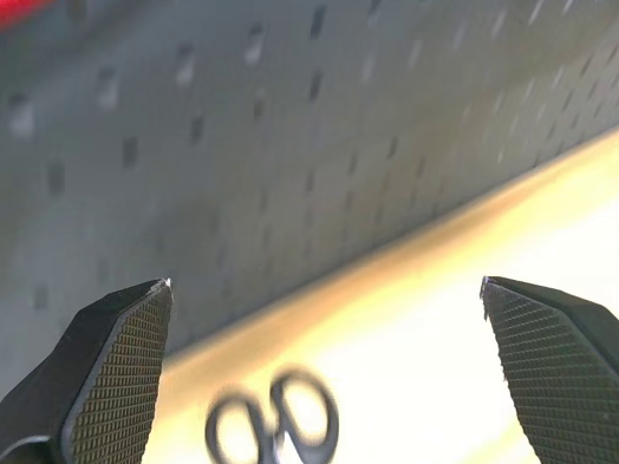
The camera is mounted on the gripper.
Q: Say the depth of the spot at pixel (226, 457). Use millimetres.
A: Looking through the camera, the spot at pixel (226, 457) is about 213 millimetres away.
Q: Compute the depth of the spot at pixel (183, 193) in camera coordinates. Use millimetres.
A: The camera sees the spot at pixel (183, 193) at a depth of 164 millimetres.
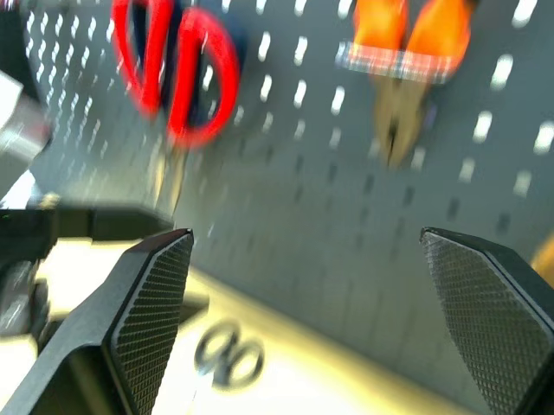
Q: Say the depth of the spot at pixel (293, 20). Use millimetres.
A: Looking through the camera, the spot at pixel (293, 20) is about 176 millimetres away.
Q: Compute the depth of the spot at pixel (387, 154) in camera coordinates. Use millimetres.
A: The camera sees the spot at pixel (387, 154) at a depth of 176 millimetres.
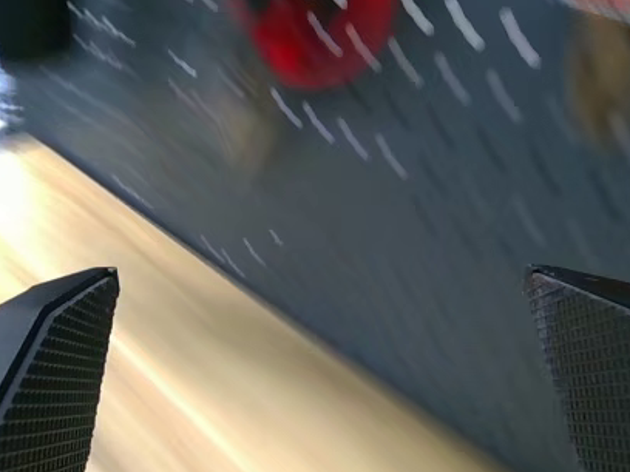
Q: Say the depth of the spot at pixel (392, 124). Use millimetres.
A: Looking through the camera, the spot at pixel (392, 124) is about 274 millimetres away.
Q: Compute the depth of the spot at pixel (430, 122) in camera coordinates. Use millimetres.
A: The camera sees the spot at pixel (430, 122) at a depth of 261 millimetres.
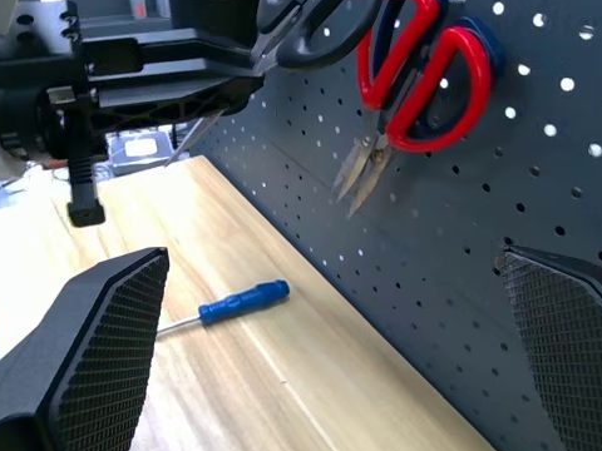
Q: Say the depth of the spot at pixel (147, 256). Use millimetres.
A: Looking through the camera, the spot at pixel (147, 256) is about 95 millimetres away.
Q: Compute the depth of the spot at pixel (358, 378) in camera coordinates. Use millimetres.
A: The camera sees the spot at pixel (358, 378) at a depth of 395 millimetres.
